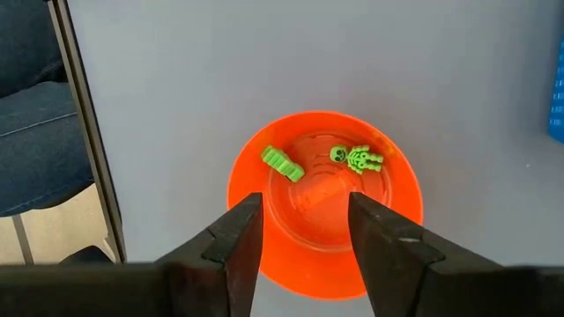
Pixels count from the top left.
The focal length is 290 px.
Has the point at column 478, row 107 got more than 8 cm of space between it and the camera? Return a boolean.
true
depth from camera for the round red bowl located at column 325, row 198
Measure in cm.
21.2 cm
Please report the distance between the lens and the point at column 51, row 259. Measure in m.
1.361 m
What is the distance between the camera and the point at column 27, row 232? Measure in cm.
138.9 cm
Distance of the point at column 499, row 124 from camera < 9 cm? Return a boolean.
false
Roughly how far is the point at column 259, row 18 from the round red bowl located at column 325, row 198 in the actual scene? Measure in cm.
14.1 cm
